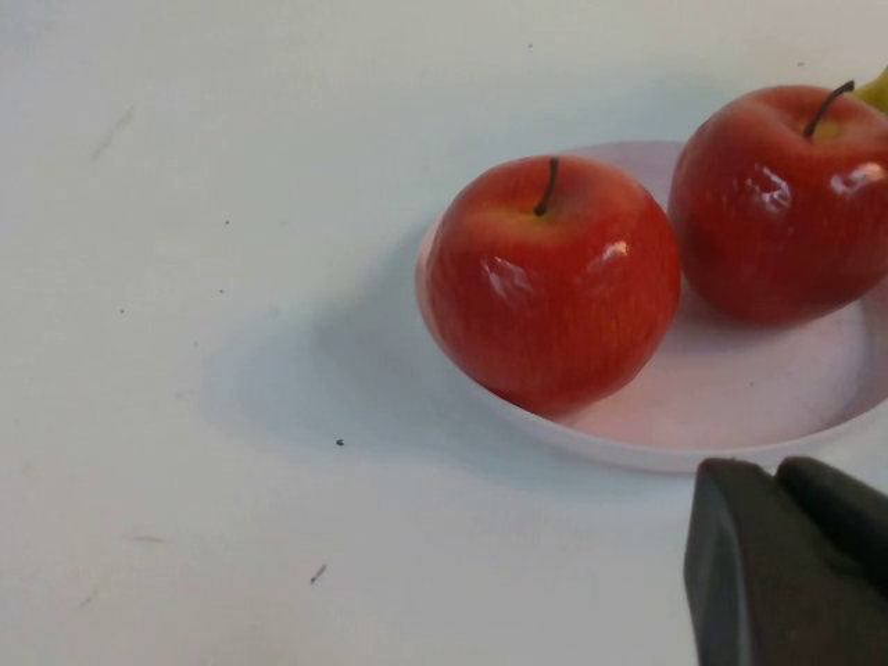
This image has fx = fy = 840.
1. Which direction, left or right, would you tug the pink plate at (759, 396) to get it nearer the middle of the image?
left
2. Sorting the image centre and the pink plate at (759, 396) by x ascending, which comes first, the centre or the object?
the centre
